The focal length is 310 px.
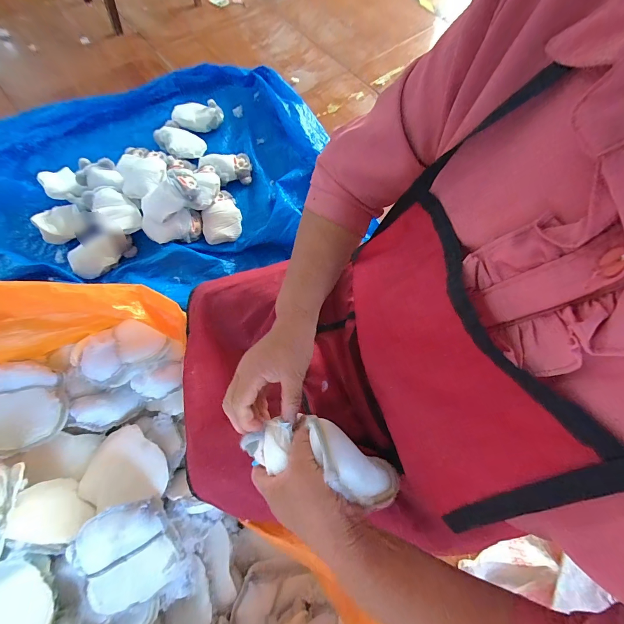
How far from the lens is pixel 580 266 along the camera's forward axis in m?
0.144

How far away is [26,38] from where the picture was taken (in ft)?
3.430

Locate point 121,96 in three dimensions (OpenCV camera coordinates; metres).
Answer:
(-0.642, -0.727, 1.030)

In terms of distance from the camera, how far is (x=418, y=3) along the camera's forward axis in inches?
60.60

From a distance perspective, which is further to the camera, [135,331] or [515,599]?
[135,331]

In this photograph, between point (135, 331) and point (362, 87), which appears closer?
point (135, 331)

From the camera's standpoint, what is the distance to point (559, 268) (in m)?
0.151

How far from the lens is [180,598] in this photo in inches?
21.57

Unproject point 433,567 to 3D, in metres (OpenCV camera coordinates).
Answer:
(0.099, 0.210, 0.250)

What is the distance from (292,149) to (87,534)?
43.83 inches

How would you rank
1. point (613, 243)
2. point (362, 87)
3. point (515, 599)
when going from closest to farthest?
point (613, 243), point (515, 599), point (362, 87)

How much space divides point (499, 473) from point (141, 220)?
1.011 metres

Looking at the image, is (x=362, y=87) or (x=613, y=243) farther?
(x=362, y=87)

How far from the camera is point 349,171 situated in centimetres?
31.8

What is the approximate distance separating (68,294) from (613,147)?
676 millimetres

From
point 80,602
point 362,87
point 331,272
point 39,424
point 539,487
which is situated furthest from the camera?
point 362,87

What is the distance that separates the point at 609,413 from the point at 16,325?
828 mm

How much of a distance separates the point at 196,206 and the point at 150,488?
2.424 ft

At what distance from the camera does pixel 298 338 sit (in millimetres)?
338

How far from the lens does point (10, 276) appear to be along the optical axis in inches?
32.19

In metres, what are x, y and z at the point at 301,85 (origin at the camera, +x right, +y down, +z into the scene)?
(-0.042, -0.933, 1.259)

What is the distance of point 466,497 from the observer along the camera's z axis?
0.210 m

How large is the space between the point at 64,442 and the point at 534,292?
807 mm
